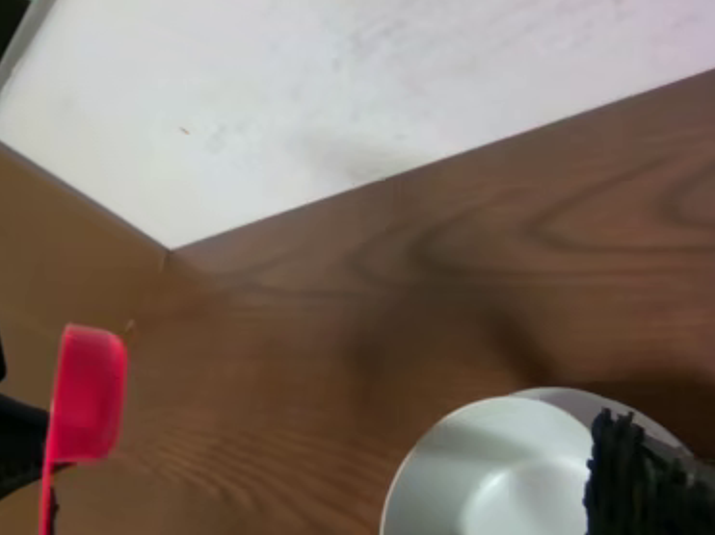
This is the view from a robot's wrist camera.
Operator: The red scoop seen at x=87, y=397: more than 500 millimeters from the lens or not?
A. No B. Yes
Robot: A. No
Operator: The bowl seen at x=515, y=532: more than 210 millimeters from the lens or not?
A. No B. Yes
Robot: B. Yes
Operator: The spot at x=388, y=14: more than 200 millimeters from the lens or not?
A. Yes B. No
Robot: A. Yes
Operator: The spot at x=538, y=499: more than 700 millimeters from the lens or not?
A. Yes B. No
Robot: B. No
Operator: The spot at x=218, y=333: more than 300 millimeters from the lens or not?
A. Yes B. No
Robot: A. Yes
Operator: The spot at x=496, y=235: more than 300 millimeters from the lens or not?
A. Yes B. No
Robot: A. Yes
